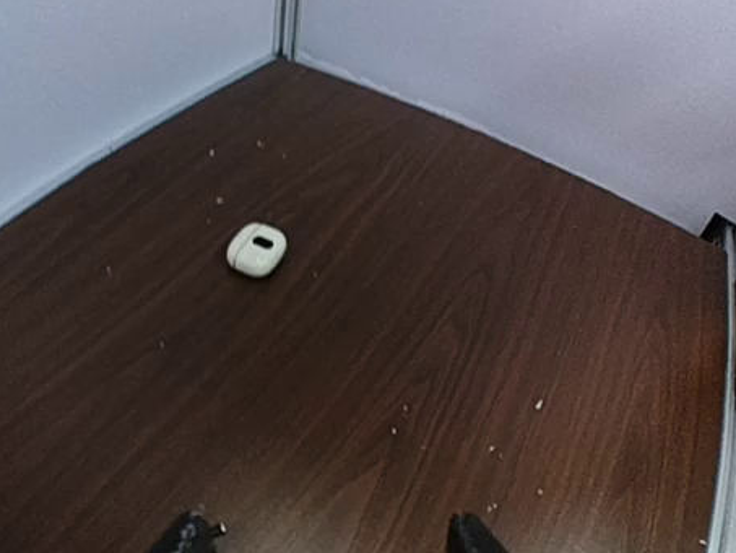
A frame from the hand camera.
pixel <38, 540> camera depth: 28.2 cm
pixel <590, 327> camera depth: 49.1 cm
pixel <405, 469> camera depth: 36.9 cm
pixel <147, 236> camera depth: 48.6 cm
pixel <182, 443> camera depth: 35.5 cm
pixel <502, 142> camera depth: 75.6 cm
